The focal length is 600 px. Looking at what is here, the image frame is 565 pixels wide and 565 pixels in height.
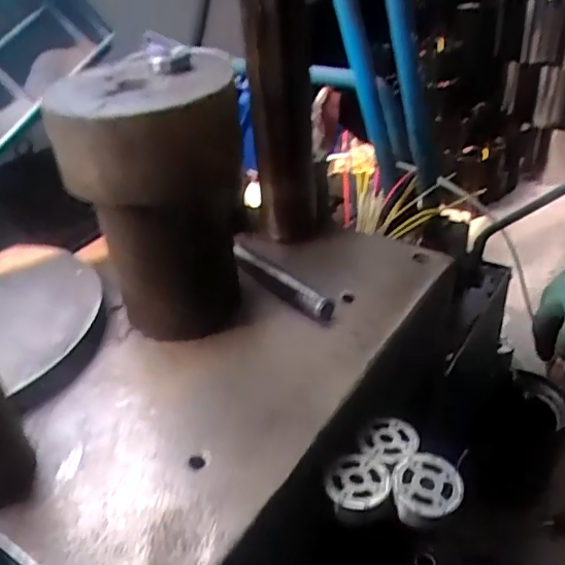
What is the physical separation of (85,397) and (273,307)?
195mm

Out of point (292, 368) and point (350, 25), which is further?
point (350, 25)

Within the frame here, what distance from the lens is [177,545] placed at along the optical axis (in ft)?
1.246

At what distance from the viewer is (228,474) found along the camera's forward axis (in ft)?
1.380

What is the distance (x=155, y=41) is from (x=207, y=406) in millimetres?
731

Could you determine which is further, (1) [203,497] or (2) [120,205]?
(2) [120,205]

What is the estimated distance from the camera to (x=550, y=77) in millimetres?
1513

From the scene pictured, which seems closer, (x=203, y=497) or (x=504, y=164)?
(x=203, y=497)

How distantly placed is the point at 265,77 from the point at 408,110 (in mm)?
917

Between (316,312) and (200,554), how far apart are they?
0.239 m

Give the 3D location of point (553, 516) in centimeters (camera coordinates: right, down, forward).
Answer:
(39.4, 34.0, 86.7)

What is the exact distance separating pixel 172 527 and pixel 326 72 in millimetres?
618

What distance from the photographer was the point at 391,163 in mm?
806

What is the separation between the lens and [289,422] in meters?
0.455

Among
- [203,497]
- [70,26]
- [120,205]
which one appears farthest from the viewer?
[70,26]

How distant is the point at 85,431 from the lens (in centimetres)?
46.2

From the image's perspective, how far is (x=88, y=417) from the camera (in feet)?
1.553

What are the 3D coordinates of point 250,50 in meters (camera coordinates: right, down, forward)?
(-0.031, -0.225, 0.577)

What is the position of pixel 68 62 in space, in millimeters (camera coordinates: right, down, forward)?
(-261, -269, 727)

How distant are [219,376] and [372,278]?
0.187 metres

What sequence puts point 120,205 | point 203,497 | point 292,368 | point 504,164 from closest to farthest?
1. point 203,497
2. point 120,205
3. point 292,368
4. point 504,164

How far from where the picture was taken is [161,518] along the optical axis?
0.396 m

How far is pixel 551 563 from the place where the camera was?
78.3 cm
